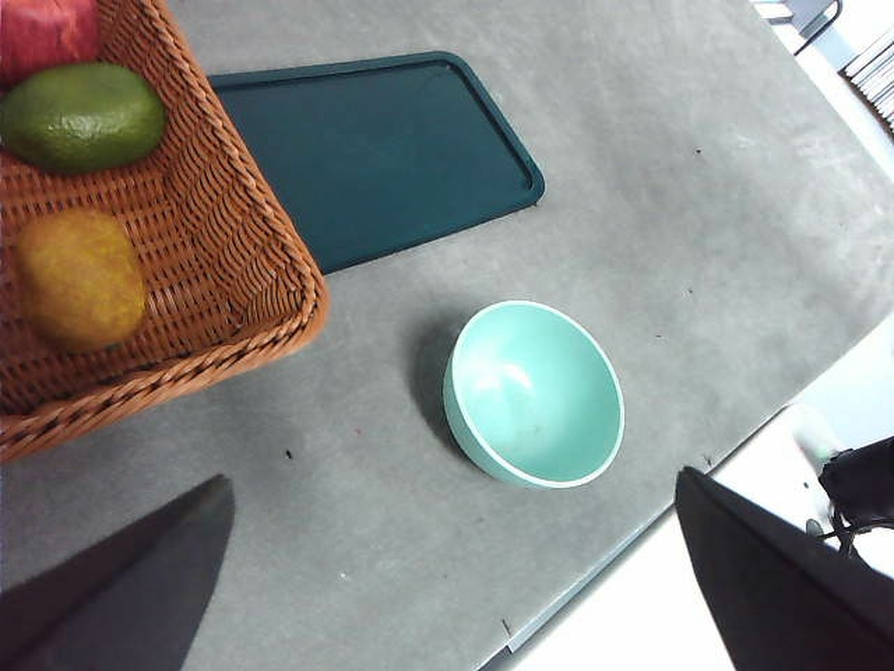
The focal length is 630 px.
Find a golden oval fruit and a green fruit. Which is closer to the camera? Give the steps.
Golden oval fruit: at (77, 278), depth ≈ 29.0 cm
Green fruit: at (85, 116), depth ≈ 32.8 cm
Comparison: 29.0 < 32.8
Closer: golden oval fruit
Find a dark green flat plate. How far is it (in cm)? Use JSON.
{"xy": [376, 155], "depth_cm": 48.0}
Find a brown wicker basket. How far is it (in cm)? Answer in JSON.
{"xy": [211, 208], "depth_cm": 36.5}
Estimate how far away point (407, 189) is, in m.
0.478
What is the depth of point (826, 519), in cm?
51.8
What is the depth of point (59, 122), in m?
0.323
